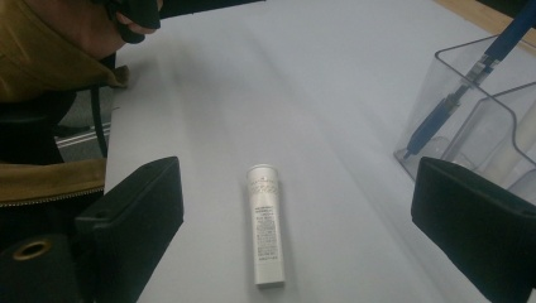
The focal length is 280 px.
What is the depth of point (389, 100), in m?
0.302
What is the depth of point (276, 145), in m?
0.268
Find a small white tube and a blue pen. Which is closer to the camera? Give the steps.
Small white tube: pixel (263, 183), depth ~ 21.2 cm
Blue pen: pixel (523, 22), depth ~ 17.0 cm
Depths: 17.0 < 21.2
Closer to the camera: blue pen
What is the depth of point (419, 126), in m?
0.209
